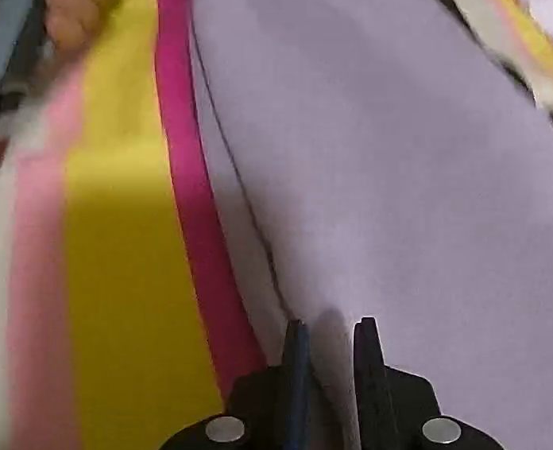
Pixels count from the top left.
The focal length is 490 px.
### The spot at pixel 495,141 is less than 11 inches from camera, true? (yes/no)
Yes.

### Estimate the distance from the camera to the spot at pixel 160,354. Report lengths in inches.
5.8 inches.

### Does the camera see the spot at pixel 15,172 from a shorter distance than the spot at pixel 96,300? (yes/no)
No.

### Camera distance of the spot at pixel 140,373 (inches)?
5.6 inches.

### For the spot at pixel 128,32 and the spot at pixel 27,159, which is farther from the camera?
The spot at pixel 128,32.

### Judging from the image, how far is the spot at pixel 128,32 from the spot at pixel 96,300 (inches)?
7.6 inches.

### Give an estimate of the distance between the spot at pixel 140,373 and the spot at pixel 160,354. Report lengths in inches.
0.4 inches.

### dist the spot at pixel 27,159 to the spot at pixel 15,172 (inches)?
0.4 inches.

